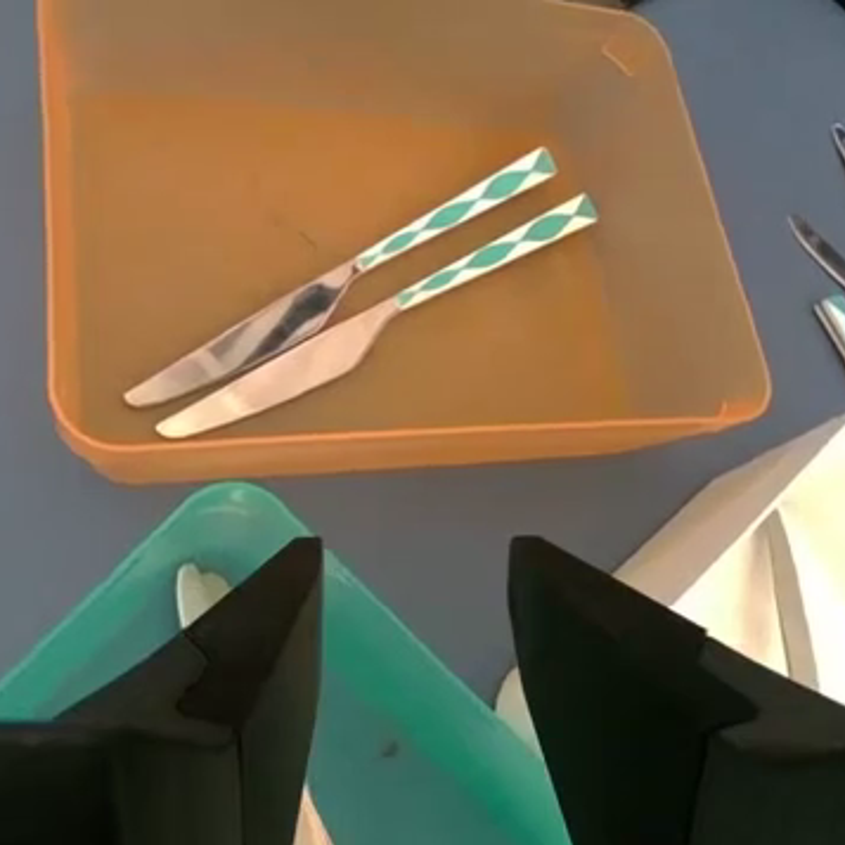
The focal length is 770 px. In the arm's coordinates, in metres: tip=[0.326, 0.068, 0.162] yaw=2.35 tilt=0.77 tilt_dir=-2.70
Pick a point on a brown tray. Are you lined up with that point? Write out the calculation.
Brown tray: pixel (91, 261)
Where the gripper would land, going straight down: (221, 660)
Error right in the image: about -0.060 m
Error up in the image: about 0.145 m
Image right, in the arm's axes = (cos(yaw), sin(yaw)) = (cos(2.35), sin(2.35)) = (-0.703, 0.711)
Image up, in the arm's axes = (-sin(yaw), cos(yaw)) = (-0.711, -0.703)
Move = error right * image right + error up * image up = -0.060 * (-0.703, 0.711) + 0.145 * (-0.711, -0.703) = (-0.061, -0.145) m
New position = tip + move = (0.326, 0.068) + (-0.061, -0.145) = (0.265, -0.077) m
Length of the move = sqrt((-0.061)^2 + (-0.145)^2) = 0.157 m
Lined up (within 0.02 m)? 0.157 >= 0.02, so no
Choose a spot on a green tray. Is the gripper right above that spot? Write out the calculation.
Green tray: pixel (384, 734)
Where the gripper would land, going straight down: (221, 660)
Error right in the image: about 0.057 m
Error up in the image: about -0.024 m
Image right, in the arm's axes = (cos(yaw), sin(yaw)) = (cos(2.35), sin(2.35)) = (-0.703, 0.711)
Image up, in the arm's axes = (-sin(yaw), cos(yaw)) = (-0.711, -0.703)
Move = error right * image right + error up * image up = 0.057 * (-0.703, 0.711) + (-0.024) * (-0.711, -0.703) = (-0.023, 0.057) m
New position = tip + move = (0.326, 0.068) + (-0.023, 0.057) = (0.303, 0.125) m
Length of the move = sqrt((-0.023)^2 + 0.057^2) = 0.061 m
Lined up (within 0.02 m)? 0.061 >= 0.02, so no
